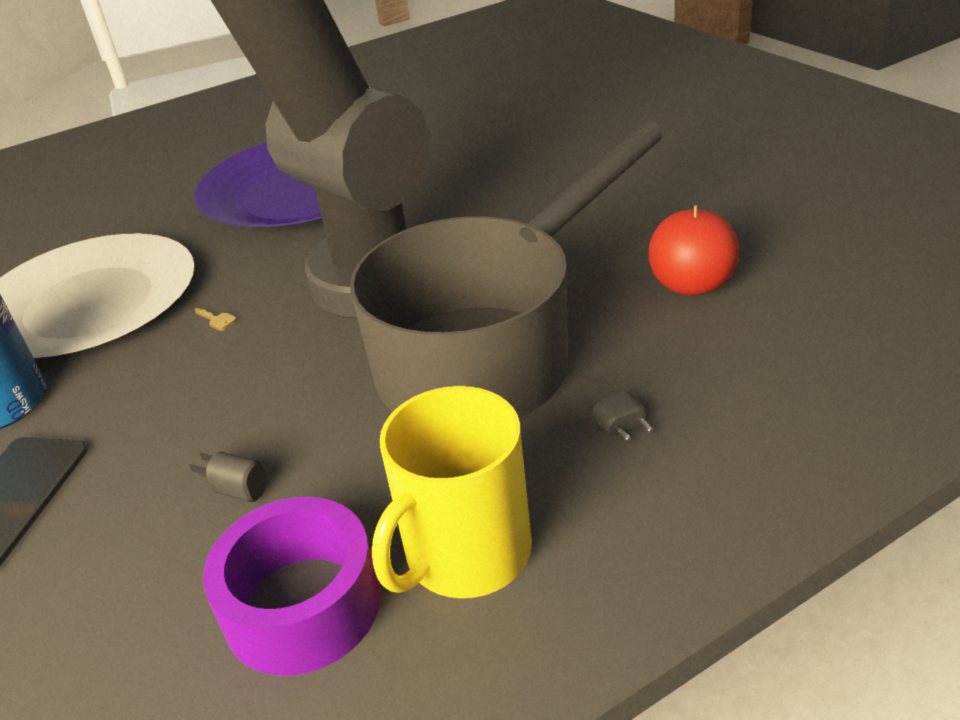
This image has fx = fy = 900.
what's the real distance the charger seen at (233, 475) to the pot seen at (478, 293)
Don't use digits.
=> twenty-eight centimetres
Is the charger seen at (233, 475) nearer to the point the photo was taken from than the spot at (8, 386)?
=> yes
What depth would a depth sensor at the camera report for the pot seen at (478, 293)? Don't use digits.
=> eighty-one centimetres
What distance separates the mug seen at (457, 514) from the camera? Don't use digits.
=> fifty-three centimetres
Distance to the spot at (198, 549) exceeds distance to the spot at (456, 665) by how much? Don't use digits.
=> nine centimetres
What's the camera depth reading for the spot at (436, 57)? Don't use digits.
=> one hundred thirty-seven centimetres
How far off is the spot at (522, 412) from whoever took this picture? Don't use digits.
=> seventy centimetres
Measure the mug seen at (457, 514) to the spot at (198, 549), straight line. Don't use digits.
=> twenty-two centimetres
